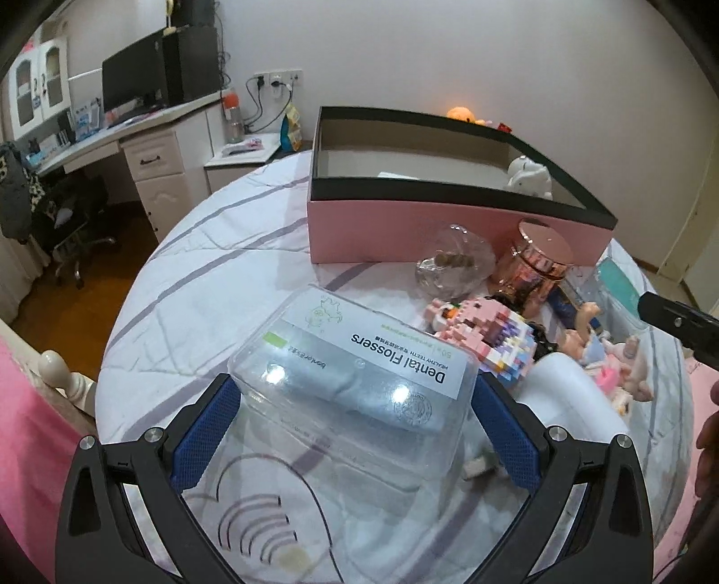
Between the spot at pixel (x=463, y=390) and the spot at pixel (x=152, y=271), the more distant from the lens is the spot at pixel (x=152, y=271).
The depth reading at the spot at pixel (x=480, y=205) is 0.152m.
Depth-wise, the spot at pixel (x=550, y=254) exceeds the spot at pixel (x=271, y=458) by 0.033m.
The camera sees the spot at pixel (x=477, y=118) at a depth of 1.077m.
